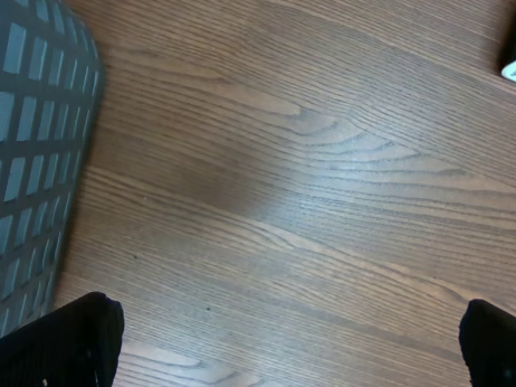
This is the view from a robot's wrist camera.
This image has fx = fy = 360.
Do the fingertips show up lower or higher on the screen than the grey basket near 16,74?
lower
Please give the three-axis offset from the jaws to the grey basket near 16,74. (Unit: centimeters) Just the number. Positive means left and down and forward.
(14.2, -4.2, 12.3)
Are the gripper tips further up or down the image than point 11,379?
up
